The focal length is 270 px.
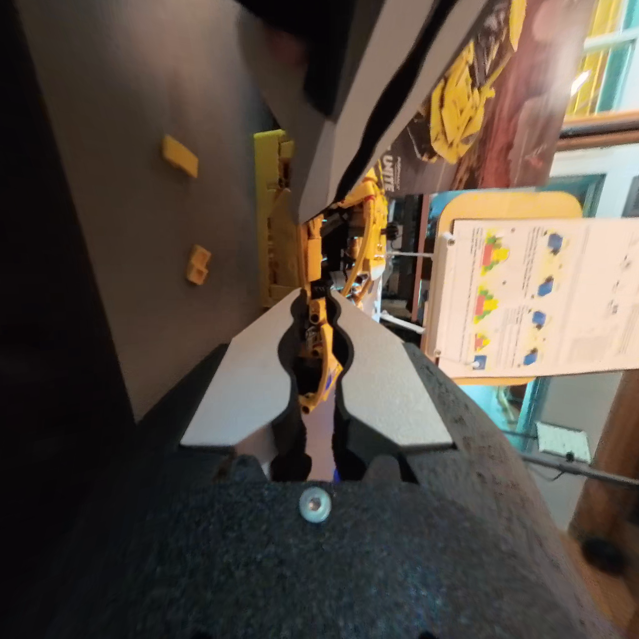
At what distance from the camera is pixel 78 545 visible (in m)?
0.047

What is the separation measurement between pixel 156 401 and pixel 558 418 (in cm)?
483.2

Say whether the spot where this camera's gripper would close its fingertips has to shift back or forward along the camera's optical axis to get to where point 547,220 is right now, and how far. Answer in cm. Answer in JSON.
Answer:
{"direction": "forward", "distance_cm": 28.7}

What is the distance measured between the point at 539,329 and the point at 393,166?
1.299ft

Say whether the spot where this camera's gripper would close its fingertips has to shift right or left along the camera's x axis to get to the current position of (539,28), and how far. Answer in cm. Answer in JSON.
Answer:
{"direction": "right", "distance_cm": 28.6}

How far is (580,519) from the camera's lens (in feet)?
11.860

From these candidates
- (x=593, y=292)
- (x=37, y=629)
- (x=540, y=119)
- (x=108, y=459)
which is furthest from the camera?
(x=593, y=292)

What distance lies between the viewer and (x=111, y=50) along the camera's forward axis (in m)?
0.087

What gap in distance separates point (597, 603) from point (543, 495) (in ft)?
3.569

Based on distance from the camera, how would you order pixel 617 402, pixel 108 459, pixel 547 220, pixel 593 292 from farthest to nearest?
pixel 617 402
pixel 593 292
pixel 547 220
pixel 108 459

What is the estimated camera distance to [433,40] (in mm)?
89

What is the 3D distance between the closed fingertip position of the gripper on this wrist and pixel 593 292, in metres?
0.591

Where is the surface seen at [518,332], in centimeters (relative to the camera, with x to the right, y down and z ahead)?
(36.5, 2.3, 49.1)

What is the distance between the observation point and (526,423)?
381.6 centimetres

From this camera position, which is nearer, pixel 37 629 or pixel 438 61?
pixel 37 629

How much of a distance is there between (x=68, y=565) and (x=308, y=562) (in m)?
0.041

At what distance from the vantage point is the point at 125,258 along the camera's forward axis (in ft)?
0.317

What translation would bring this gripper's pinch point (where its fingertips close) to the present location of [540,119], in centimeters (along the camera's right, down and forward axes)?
(31.8, -27.2, 23.2)

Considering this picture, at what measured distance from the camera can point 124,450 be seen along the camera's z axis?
0.062 meters

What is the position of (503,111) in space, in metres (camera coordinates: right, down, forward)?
(0.268, -0.303, 0.391)

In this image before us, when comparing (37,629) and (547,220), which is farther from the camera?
(547,220)

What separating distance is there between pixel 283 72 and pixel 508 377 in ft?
1.961

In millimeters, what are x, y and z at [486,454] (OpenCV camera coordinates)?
(38, 31, 62)

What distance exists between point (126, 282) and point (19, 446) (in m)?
0.056

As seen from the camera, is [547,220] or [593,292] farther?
[593,292]

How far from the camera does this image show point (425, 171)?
17.82 inches

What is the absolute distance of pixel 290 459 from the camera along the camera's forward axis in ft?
0.445
